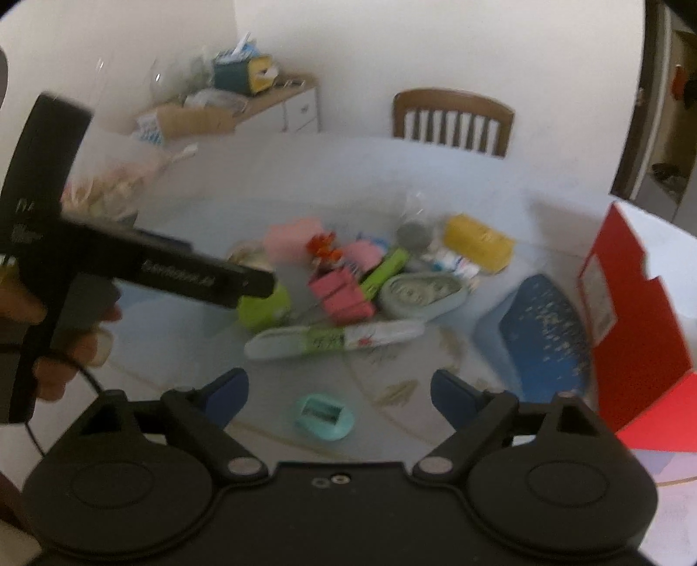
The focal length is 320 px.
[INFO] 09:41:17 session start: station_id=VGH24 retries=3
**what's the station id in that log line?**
The station id is VGH24.

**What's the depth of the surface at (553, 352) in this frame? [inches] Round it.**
approx. 10 inches

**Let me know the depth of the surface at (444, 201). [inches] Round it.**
approx. 18 inches

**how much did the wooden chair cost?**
Can't tell from a photo.

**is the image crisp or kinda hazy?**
It's hazy and soft, with low contrast.

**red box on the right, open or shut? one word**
Open

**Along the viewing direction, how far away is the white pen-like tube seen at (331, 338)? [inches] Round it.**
approx. 11 inches

